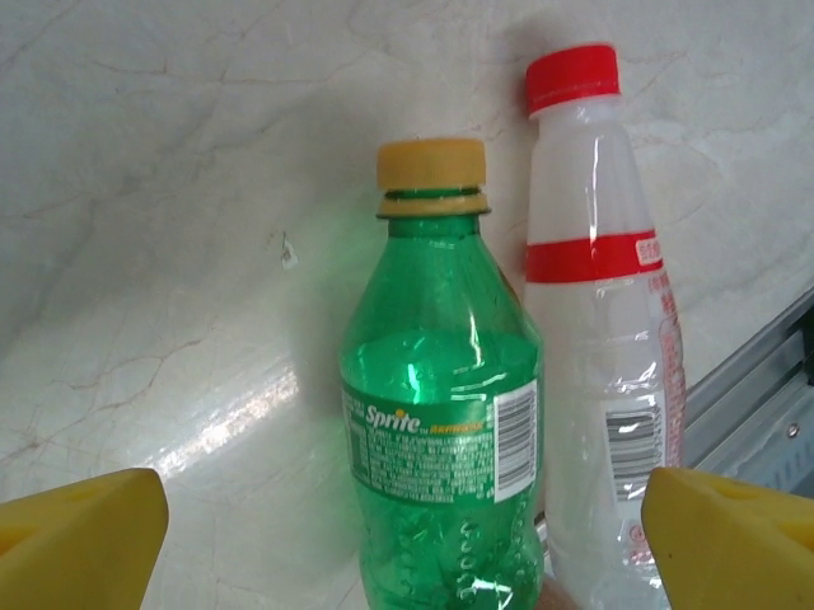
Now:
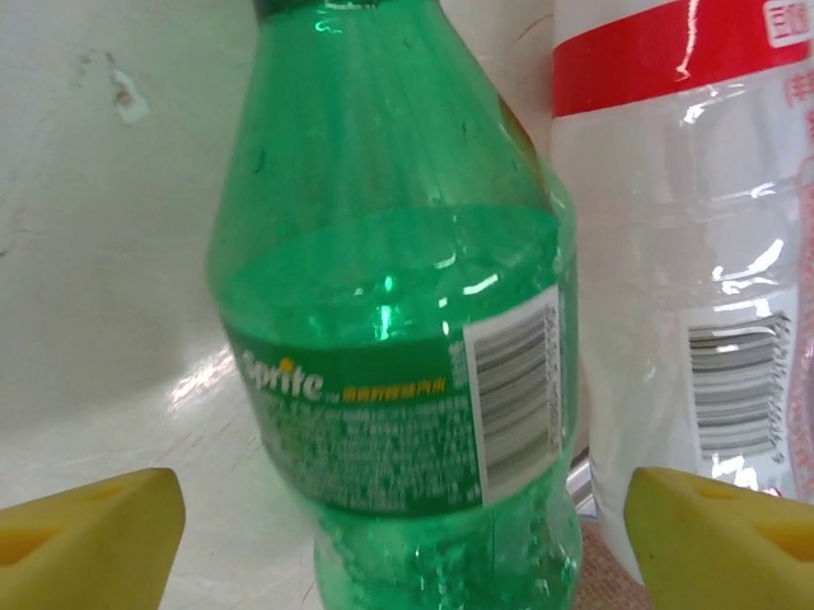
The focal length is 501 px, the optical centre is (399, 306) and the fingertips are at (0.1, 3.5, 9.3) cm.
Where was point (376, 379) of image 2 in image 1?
[448, 420]
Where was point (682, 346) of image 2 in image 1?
[602, 424]
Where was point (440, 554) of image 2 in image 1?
[466, 535]
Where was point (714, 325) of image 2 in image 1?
[619, 411]
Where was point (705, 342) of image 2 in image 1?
[615, 421]
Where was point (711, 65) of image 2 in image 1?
[610, 269]
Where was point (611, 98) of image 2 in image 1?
[559, 278]
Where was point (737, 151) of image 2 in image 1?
[625, 314]
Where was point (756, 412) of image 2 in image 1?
[647, 468]
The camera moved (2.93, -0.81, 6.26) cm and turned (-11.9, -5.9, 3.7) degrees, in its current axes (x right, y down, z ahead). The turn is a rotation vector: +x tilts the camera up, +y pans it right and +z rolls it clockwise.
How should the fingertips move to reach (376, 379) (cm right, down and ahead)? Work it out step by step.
Same point in image 1: (448, 420)
Lens distortion: small
With the camera's turn undone = (448, 420) rotated by (11.9, 5.9, -3.7) degrees = (503, 310)
Shift in x = 503 - 376 = 127 px
Pixels from centre = 503 - 399 = 104 px
Depth = (focal length · move right - pixels from centre · move ahead) / shift = (501 · 2.93 - 104 · 6.26) / 127 = (1467.93 - 651.04) / 127 = 816.89 / 127 = 6.4 cm
Right of the camera = (x - centre x) · depth / focal length = (376 - 399) · 6.4 / 501 = -0.3 cm
Down from the camera = (y - centre y) · depth / focal length = (379 - 306) · 6.4 / 501 = 0.9 cm
Offset = (right, down, depth) - fingertips = (-0.3, 0.9, 6.4) - (0.1, 3.5, 9.3) = (-0.4, -2.6, -2.9) cm
Between the fingers? no
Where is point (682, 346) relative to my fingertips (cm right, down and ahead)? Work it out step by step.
Same point in image 1: (602, 424)
Lens distortion: small
With the camera's turn undone = (602, 424) rotated by (11.9, 5.9, -3.7) degrees = (663, 306)
Shift in y = 306 - 346 = -40 px
Pixels from centre = 306 - 306 = 0 px
Depth = (focal length · move down - pixels from centre · move ahead) / shift = (501 · (-0.81) - 0 · 6.26) / (-40) = (-405.81 - 0) / (-40) = -405.81 / (-40) = 10.1 cm
Right of the camera = (x - centre x) · depth / focal length = (682 - 399) · 10.1 / 501 = 5.7 cm
Down from the camera = (y - centre y) · depth / focal length = (346 - 306) · 10.1 / 501 = 0.8 cm
Offset = (right, down, depth) - fingertips = (5.7, 0.8, 10.1) - (0.1, 3.5, 9.3) = (5.6, -2.7, 0.8) cm
Between the fingers? no
